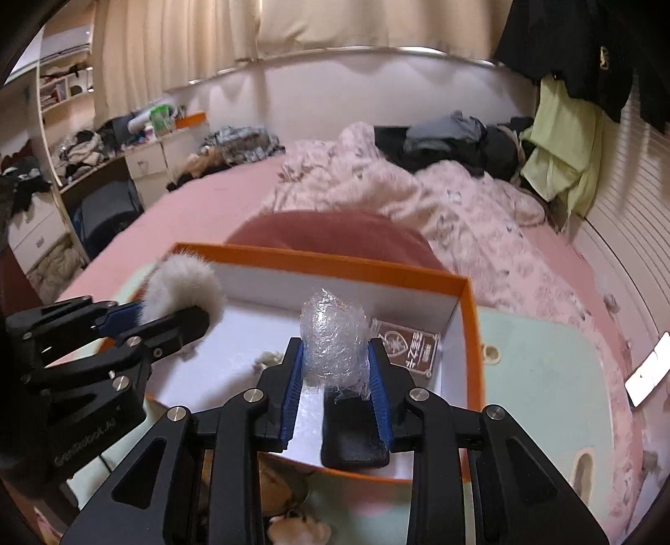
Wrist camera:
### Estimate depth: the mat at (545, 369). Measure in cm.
Depth: 16.2 cm.

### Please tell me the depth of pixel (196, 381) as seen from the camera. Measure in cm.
The depth is 17.0 cm.

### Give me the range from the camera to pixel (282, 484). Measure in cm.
It's 12.0 cm away.

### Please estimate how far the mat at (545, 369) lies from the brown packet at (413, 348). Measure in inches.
Somewhere around 5.5 in.

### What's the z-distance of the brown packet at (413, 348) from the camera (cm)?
That's 16.8 cm.

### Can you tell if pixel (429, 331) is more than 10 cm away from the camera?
yes

